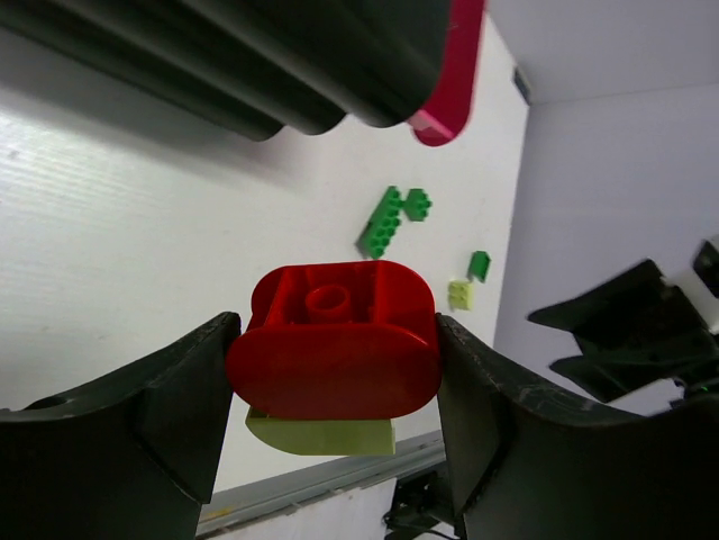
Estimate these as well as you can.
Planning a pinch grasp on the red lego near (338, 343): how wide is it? 56 millimetres.
